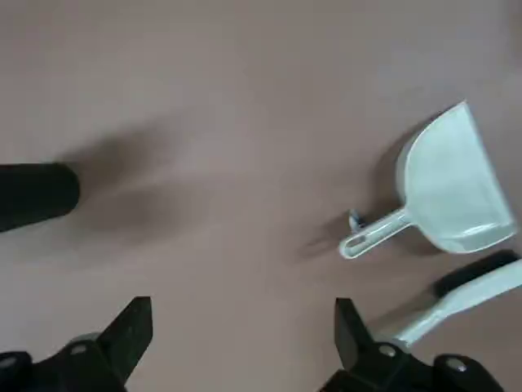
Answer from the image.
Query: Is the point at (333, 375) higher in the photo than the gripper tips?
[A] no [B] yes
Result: A
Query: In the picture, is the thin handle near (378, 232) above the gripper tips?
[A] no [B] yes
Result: B
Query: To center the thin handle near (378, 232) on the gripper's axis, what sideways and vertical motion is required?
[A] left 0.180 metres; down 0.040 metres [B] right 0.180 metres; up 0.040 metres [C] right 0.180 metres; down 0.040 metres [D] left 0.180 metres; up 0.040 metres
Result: C
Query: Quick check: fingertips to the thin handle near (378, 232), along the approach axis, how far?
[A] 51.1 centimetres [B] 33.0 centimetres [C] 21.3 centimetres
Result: B
